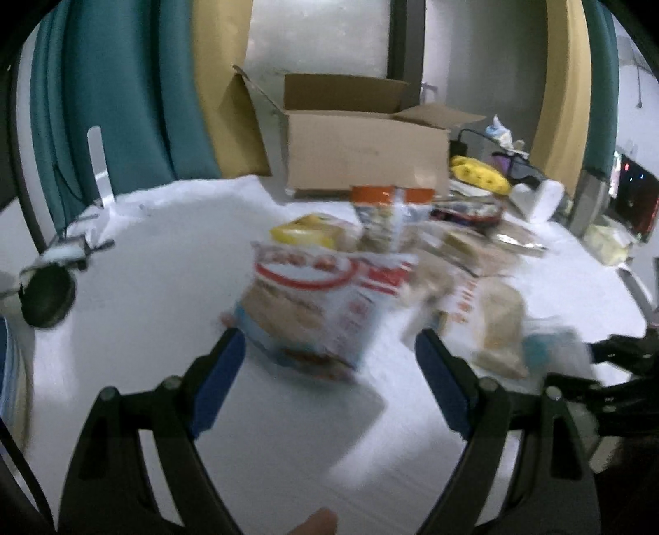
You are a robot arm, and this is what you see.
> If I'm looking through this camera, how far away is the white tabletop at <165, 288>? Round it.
21cm
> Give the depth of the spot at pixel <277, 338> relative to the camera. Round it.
13cm
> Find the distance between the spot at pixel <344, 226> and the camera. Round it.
27cm
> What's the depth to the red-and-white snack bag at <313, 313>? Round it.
13cm
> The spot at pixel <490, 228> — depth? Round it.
25cm
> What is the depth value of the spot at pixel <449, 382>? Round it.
8cm
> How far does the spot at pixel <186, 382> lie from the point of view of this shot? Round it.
7cm
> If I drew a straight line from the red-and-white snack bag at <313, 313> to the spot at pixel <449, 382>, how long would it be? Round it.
8cm
